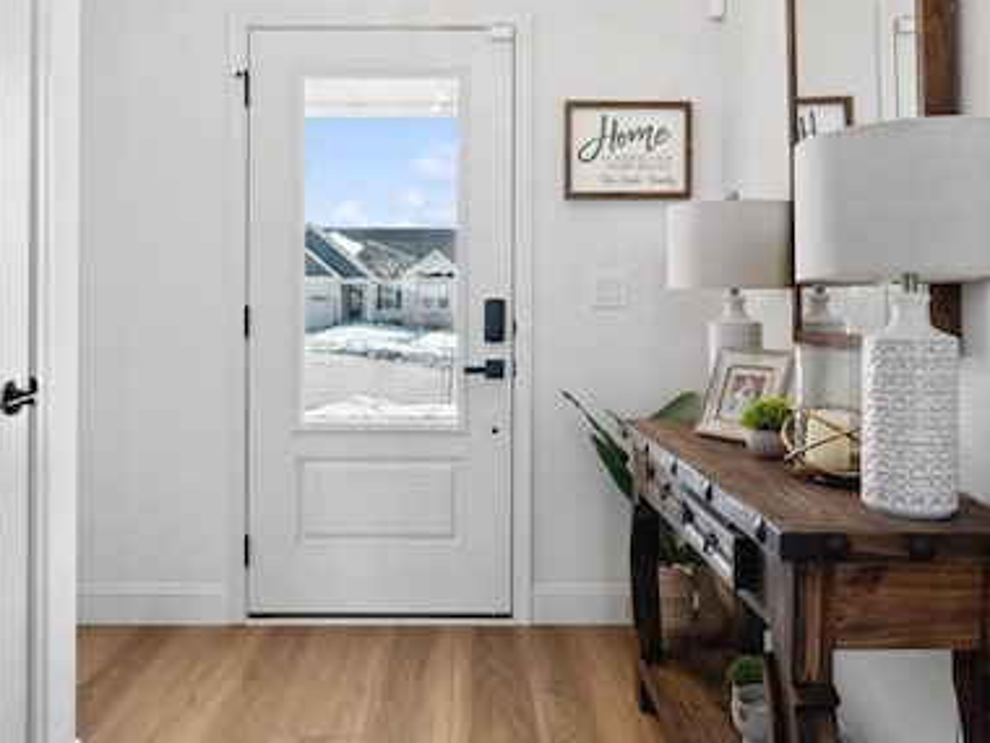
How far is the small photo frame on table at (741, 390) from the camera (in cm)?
221.9
